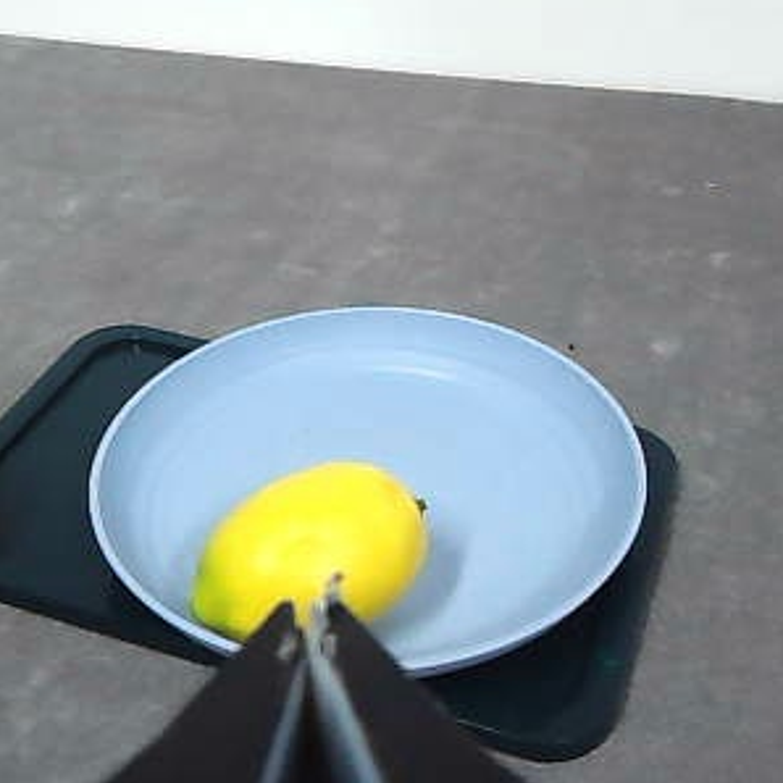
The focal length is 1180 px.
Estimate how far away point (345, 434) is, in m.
0.476
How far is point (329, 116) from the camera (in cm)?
74.5
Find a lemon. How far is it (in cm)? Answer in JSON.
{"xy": [308, 545], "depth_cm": 36.5}
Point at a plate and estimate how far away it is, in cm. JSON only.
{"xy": [503, 437], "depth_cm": 46.4}
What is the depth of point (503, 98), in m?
0.755
